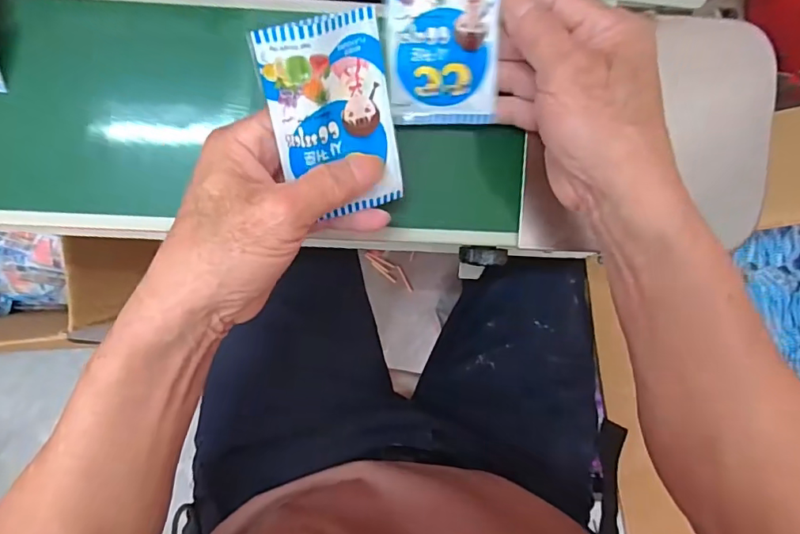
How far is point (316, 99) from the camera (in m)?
0.26
